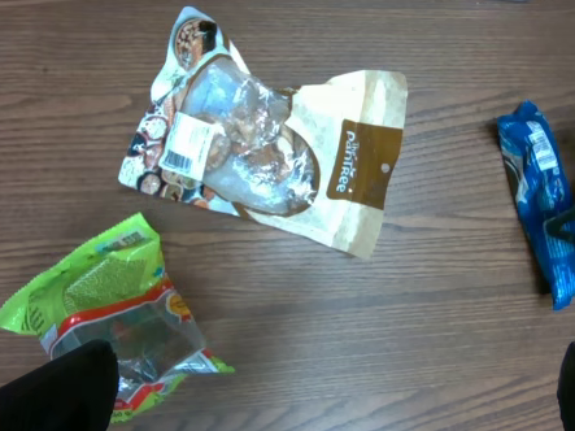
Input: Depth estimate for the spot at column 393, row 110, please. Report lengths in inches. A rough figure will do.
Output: 15
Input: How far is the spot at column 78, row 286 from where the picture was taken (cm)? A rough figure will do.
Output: 32
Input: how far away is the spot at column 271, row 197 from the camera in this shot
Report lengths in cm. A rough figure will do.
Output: 37
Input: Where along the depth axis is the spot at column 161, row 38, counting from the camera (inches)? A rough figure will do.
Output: 15
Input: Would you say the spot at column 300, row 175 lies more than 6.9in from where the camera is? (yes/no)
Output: yes
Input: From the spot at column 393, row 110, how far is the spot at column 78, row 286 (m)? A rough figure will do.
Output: 0.29
